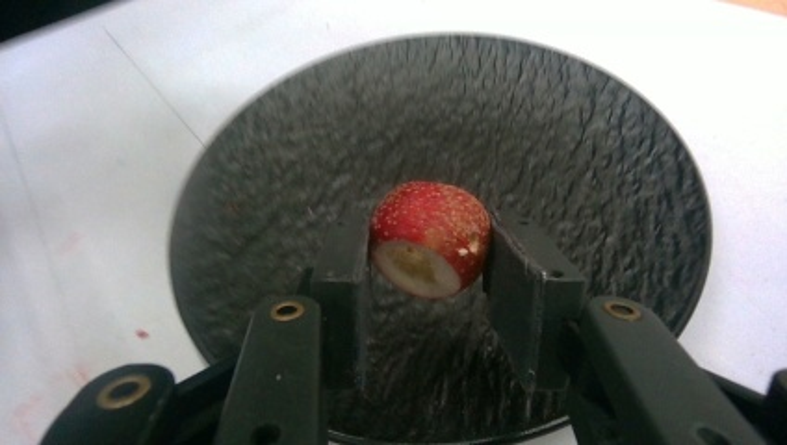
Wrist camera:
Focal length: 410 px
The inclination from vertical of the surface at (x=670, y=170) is 72 deg.
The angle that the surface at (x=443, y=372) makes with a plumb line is 71 deg.
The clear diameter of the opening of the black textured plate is 191 millimetres.
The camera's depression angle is 52 deg.
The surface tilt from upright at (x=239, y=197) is 73 deg.
